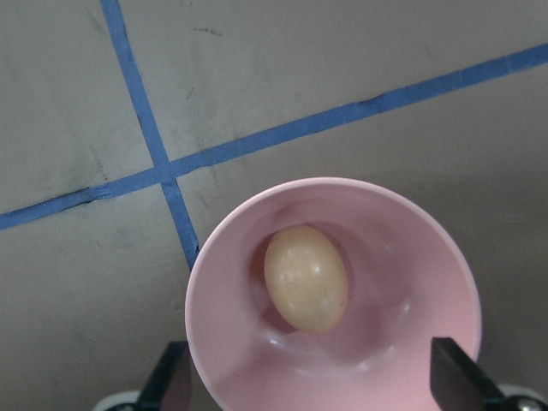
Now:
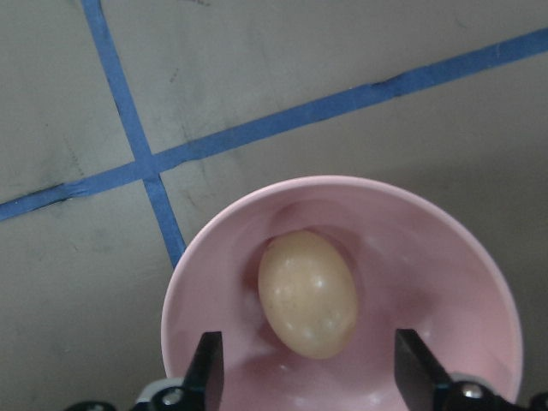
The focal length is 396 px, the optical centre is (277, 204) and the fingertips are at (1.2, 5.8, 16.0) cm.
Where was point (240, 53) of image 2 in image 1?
[246, 75]
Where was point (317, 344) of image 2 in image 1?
[315, 320]
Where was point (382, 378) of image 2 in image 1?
[370, 349]
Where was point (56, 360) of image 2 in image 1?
[77, 348]
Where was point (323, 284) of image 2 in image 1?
[319, 270]
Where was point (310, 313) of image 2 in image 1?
[309, 294]
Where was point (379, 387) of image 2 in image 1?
[368, 357]
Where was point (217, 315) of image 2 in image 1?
[229, 300]
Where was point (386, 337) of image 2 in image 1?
[373, 315]
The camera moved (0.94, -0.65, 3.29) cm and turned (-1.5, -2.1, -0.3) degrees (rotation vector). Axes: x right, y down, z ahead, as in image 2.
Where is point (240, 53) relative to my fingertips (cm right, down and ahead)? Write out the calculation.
In image 1: (246, 75)
Lens distortion: small
Without the rotation = (246, 75) rotated by (1.5, 2.1, 0.3) degrees = (261, 64)
Disparity in x = 261 - 240 = 21 px
Pixels from centre = 261 - 277 = -16 px
Depth = (focal length * move right - pixels from centre * move ahead) / disparity = (396 * 0.94 - (-16) * 3.29) / 21 = (372.24 - (-52.64)) / 21 = 424.88 / 21 = 20.2 cm
Right of the camera = (x - centre x) * depth / focal length = (240 - 277) * 20.2 / 396 = -1.9 cm
Down from the camera = (y - centre y) * depth / focal length = (53 - 204) * 20.2 / 396 = -7.7 cm
Offset = (right, down, depth) - fingertips = (-1.9, -7.7, 20.2) - (1.2, 5.8, 16.0) = (-3.1, -13.5, 4.2) cm
Between the fingers? no
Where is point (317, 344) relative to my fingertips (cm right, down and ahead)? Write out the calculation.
In image 1: (315, 320)
Lens distortion: small
Without the rotation = (315, 320) rotated by (1.5, 2.1, 0.3) degrees = (329, 310)
Disparity in y = 310 - 344 = -34 px
Pixels from centre = 310 - 204 = 106 px
Depth = (focal length * move down - pixels from centre * move ahead) / disparity = (396 * (-0.65) - 106 * 3.29) / (-34) = (-257.4 - 348.74) / (-34) = -606.14 / (-34) = 17.8 cm
Right of the camera = (x - centre x) * depth / focal length = (317 - 277) * 17.8 / 396 = 1.8 cm
Down from the camera = (y - centre y) * depth / focal length = (344 - 204) * 17.8 / 396 = 6.3 cm
Offset = (right, down, depth) - fingertips = (1.8, 6.3, 17.8) - (1.2, 5.8, 16.0) = (0.6, 0.5, 1.8) cm
Between the fingers? no
